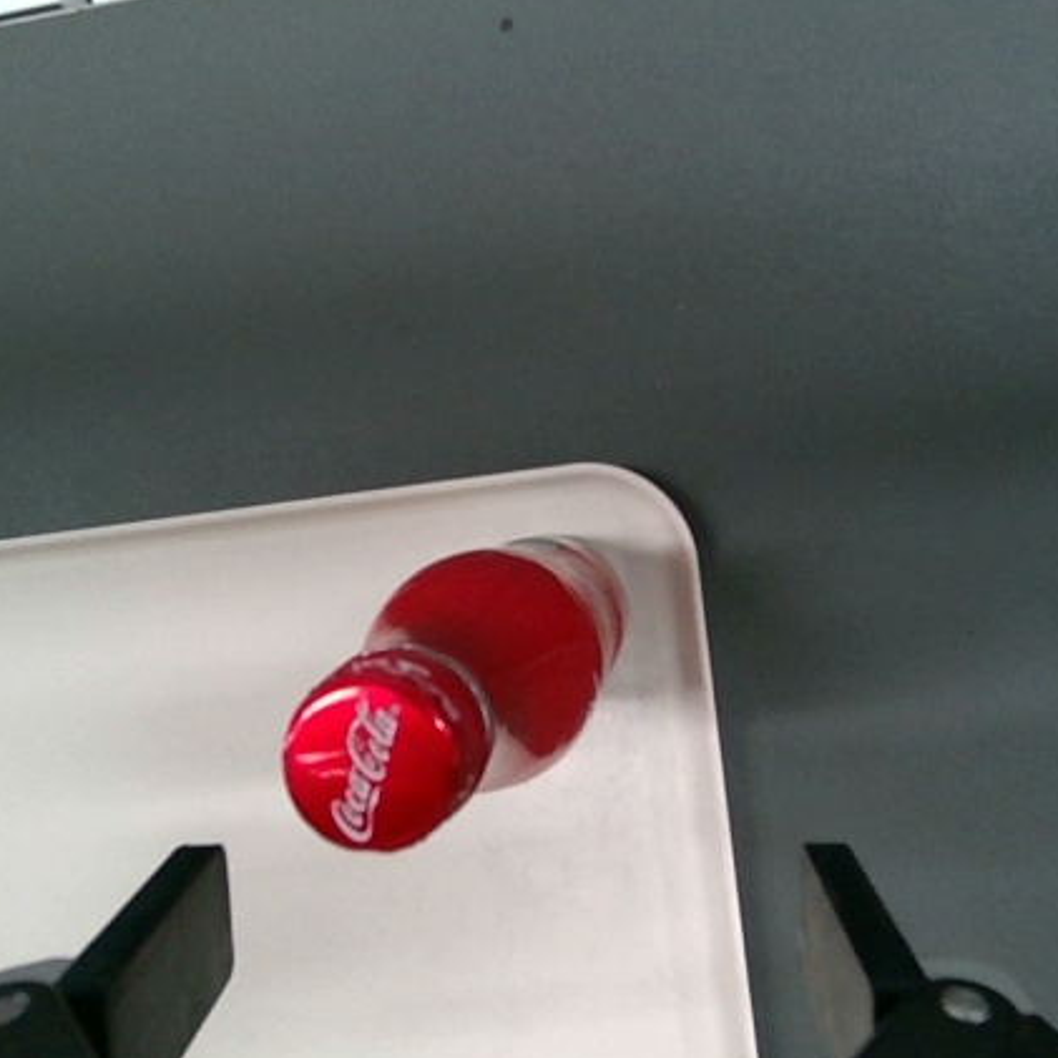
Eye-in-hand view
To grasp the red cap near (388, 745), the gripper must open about 3 cm.
